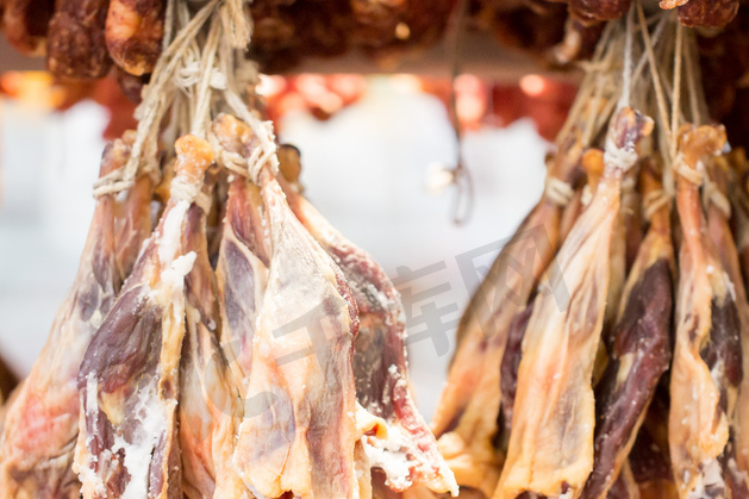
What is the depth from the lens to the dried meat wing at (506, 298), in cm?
105.6
